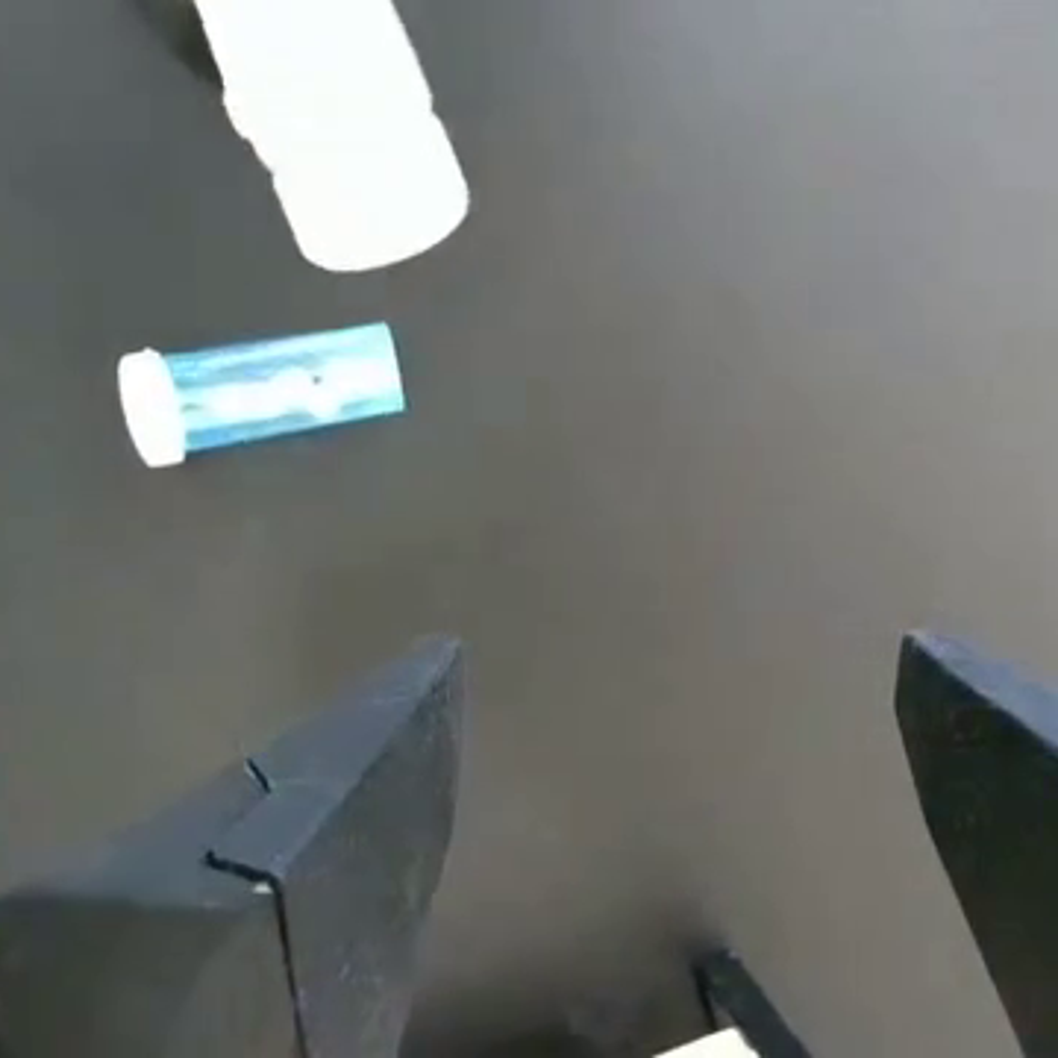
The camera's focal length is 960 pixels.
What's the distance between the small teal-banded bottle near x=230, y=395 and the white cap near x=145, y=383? About 0.8 inches.
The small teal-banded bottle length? About 2.5 inches.
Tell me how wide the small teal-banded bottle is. About 0.9 inches.
